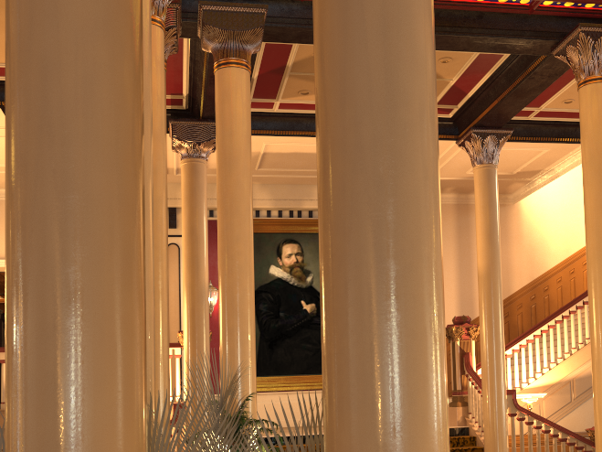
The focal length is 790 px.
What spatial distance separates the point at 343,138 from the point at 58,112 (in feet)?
2.39

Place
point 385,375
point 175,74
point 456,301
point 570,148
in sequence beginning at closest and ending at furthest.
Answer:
point 385,375 < point 175,74 < point 570,148 < point 456,301

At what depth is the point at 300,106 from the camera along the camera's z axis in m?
11.7

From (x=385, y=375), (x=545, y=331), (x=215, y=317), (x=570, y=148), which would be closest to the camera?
(x=385, y=375)

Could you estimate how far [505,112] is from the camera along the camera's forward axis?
36.7ft

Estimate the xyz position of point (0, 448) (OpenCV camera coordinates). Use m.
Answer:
(-0.88, 0.66, 2.33)

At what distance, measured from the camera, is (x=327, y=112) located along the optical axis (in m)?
2.26

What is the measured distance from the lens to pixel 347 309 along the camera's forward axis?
6.89 feet

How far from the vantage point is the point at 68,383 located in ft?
6.24

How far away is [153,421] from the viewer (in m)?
2.82

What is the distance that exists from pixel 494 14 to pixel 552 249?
31.0 feet

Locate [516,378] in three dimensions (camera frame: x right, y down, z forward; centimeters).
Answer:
(355, 246, 1258)

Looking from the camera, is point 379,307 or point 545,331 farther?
point 545,331

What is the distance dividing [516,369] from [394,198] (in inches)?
443

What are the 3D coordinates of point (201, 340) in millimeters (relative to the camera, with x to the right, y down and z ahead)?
(-1314, 1544, 10661)

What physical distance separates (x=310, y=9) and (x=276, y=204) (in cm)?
753

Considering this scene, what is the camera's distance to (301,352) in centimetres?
1572

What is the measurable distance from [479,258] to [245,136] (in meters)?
4.98

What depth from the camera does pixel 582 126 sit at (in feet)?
28.8

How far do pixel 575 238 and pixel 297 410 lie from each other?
285 inches

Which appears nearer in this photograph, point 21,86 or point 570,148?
point 21,86

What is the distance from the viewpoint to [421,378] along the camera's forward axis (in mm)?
2042

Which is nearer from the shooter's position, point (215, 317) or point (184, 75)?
point (184, 75)
